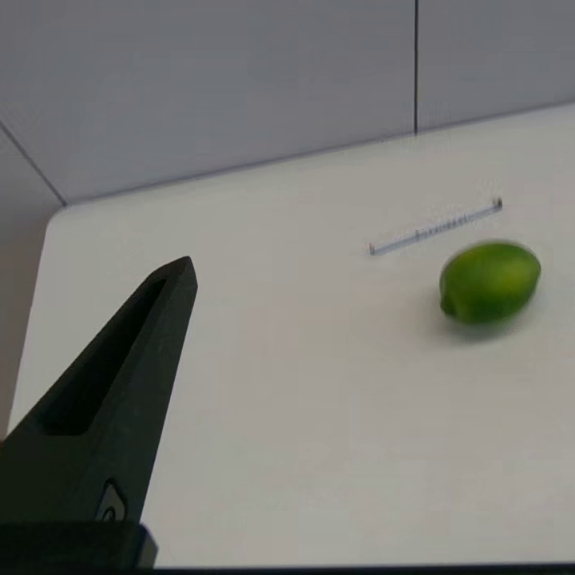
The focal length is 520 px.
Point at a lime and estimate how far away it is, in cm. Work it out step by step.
Pixel: (493, 272)
Opposite edges: (439, 286), (537, 278)
Span in pixels = sqrt((537 - 439)^2 + (286 - 278)^2) = 98 px
Real span: about 7.6 cm
Depth = focal length * real span / span in pixels = 520 * 7.6 / 98 = 40.3 cm
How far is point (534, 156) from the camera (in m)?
0.55
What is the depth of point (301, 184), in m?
0.56
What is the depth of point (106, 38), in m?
0.43
